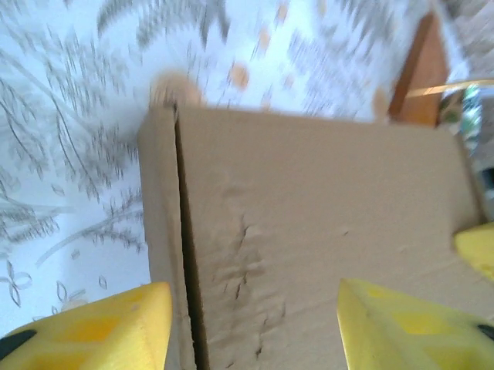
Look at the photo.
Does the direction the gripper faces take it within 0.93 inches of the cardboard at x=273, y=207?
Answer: yes
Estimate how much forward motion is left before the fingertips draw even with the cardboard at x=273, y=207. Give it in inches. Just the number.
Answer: 2.5
